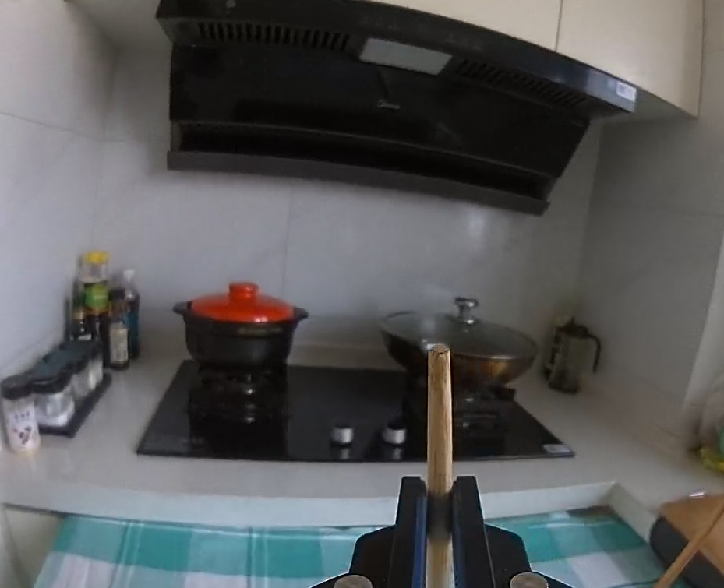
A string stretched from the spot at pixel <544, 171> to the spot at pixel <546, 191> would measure 61 millimetres.
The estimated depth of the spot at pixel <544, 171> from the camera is 1027 millimetres.
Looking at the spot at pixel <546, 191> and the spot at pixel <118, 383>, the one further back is the spot at pixel <546, 191>.
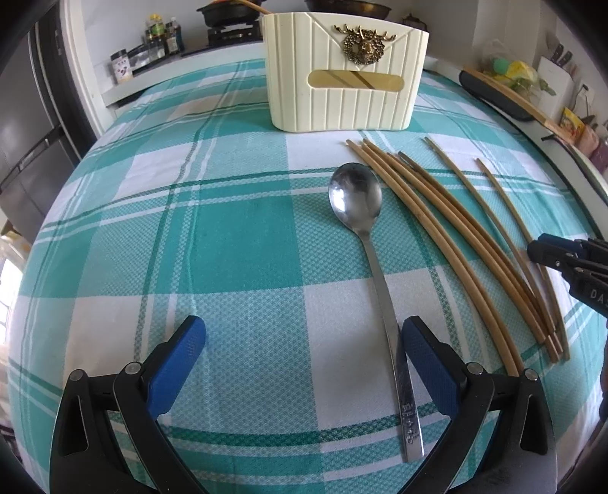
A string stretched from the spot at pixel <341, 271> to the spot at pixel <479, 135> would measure 328 millimetres.
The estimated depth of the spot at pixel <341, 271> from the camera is 128 millimetres.
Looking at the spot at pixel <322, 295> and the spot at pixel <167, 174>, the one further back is the spot at pixel <167, 174>.
